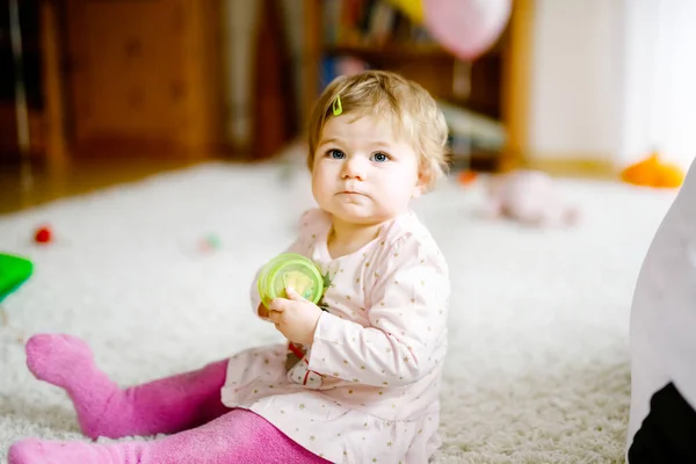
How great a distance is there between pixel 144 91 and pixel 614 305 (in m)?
2.85

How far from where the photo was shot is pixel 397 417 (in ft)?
2.37

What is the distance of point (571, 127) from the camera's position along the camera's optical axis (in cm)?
326

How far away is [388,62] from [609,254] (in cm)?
200

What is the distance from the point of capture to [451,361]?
1.04 metres

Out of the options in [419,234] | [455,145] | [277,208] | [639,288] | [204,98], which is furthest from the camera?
[204,98]

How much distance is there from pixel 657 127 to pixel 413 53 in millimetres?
1101

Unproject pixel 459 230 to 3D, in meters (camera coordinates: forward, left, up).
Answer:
(1.96, -0.32, 0.01)

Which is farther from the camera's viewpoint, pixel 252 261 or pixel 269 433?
pixel 252 261

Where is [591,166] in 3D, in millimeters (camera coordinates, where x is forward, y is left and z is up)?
(3182, -1134, 306)

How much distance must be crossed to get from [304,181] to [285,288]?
1.47 meters

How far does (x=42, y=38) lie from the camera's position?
3.27 metres

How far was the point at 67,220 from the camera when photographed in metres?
2.01

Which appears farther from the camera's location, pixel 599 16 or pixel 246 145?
pixel 246 145

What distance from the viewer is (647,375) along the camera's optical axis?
593 mm

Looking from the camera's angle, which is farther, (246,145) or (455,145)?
(246,145)

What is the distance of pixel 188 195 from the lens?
249 cm

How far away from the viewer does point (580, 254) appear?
1.71m

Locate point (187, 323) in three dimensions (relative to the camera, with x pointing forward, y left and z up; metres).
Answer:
(1.20, 0.28, -0.16)

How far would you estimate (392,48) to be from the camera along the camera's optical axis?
10.1 feet

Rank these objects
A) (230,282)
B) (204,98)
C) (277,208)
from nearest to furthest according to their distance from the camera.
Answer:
(230,282)
(277,208)
(204,98)

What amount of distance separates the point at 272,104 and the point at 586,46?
1.53 metres

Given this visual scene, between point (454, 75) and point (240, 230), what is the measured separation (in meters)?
1.83
